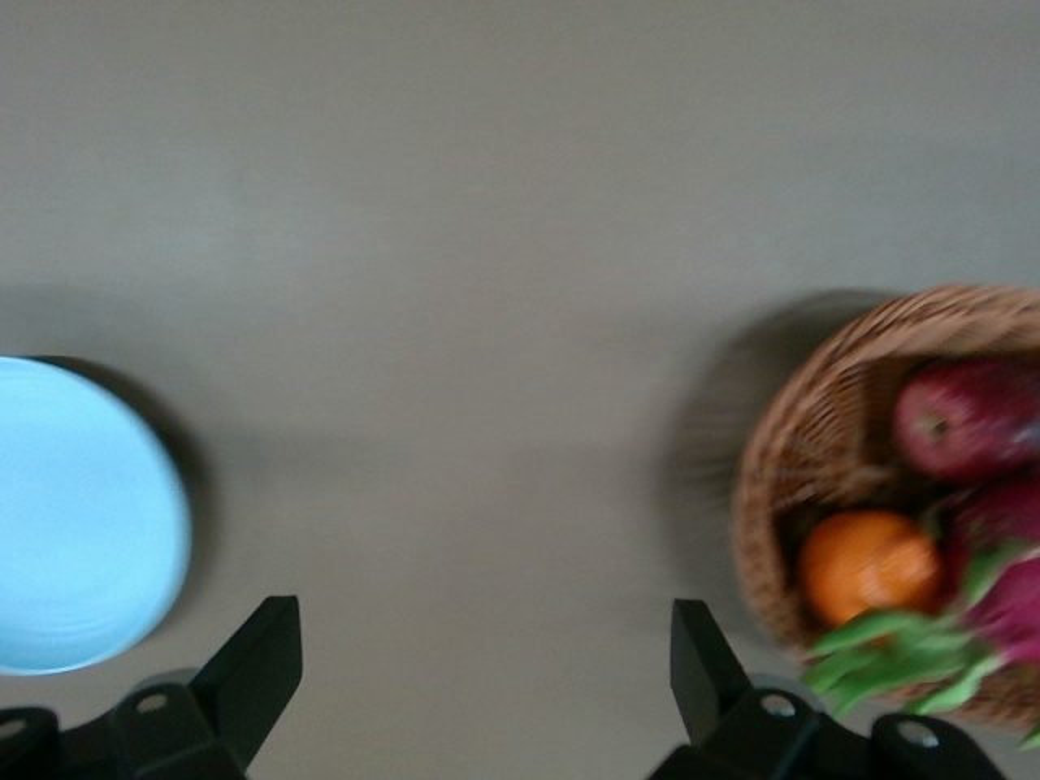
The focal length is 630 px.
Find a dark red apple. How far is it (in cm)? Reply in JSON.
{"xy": [966, 421], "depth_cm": 33.7}
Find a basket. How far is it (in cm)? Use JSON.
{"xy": [818, 454], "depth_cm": 38.9}
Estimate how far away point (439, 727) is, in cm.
43.3
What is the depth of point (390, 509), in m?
0.404
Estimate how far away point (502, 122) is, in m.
0.365
